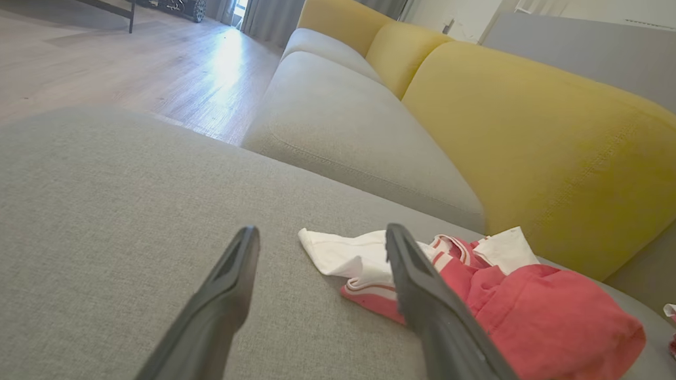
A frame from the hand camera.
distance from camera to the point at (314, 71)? The estimated depth of the point at (314, 71) from the camera is 1.125 meters.
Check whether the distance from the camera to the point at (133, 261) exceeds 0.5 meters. no
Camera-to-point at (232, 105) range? Looking through the camera, the point at (232, 105) is about 1.568 meters away.
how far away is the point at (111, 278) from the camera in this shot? The distance between the camera and the point at (111, 278) comes out to 0.193 meters.
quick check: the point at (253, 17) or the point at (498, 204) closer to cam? The point at (253, 17) and the point at (498, 204) differ in depth, and the closer of them is the point at (498, 204).
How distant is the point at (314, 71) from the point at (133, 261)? As the crow flies, the point at (133, 261) to the point at (314, 71) is 1.025 meters.
